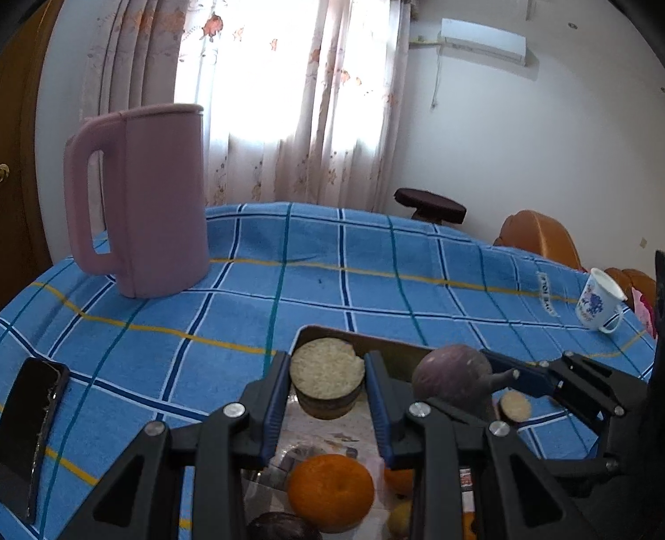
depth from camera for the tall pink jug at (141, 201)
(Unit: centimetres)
21.9
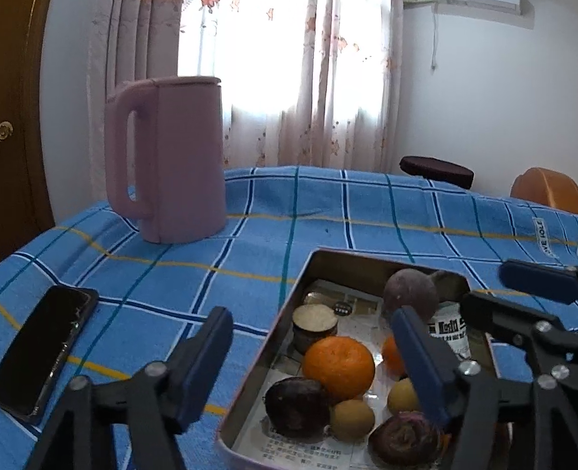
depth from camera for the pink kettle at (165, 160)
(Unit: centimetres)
32.1
